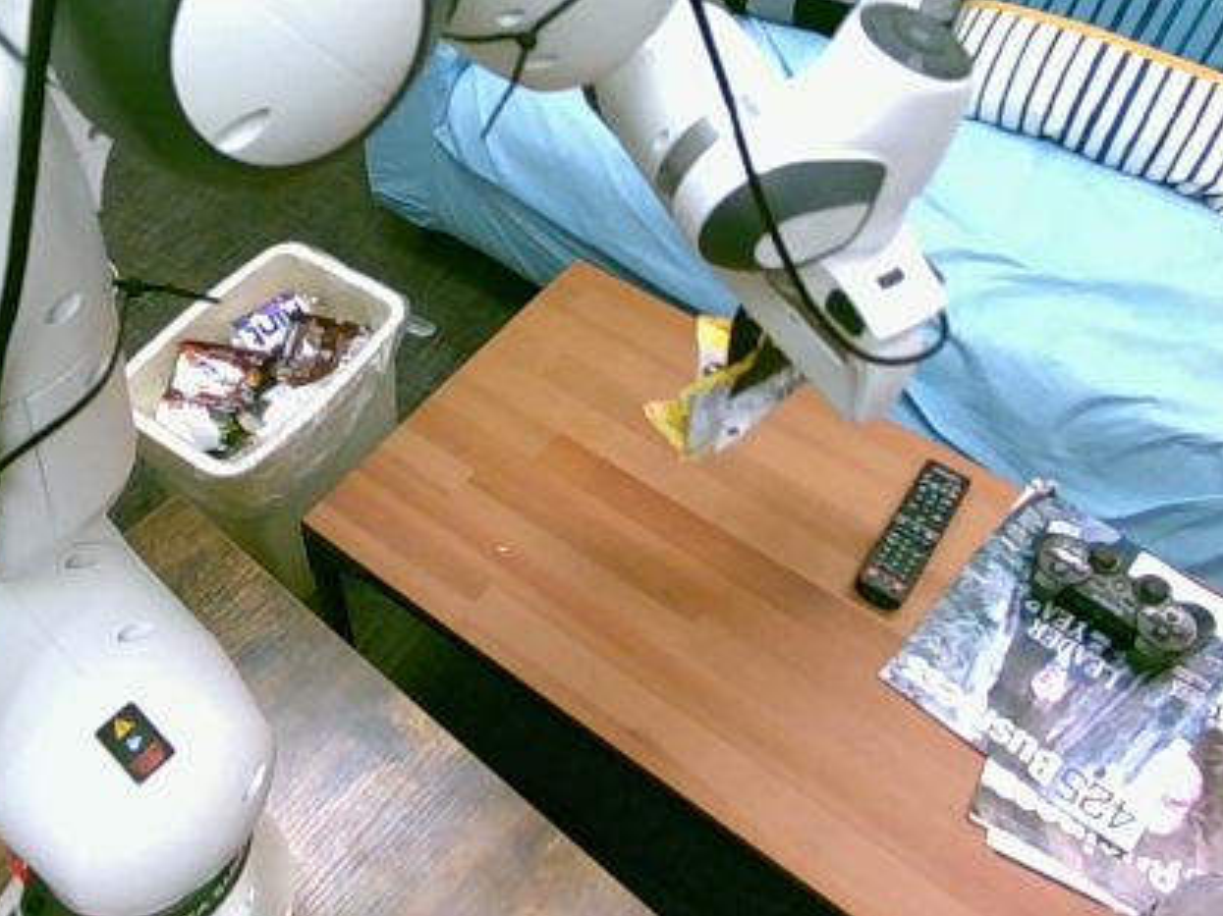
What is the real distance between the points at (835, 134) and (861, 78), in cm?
3.2
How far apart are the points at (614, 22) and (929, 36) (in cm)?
26.2
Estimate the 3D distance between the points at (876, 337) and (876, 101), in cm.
15.6
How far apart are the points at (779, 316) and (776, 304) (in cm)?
0.9
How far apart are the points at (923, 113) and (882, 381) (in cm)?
18.6
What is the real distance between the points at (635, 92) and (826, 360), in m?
0.236
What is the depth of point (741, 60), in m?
0.631
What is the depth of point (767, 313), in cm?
79.2
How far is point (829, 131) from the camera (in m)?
0.599
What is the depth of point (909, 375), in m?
0.737
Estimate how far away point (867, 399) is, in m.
0.730
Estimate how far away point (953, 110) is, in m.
0.619
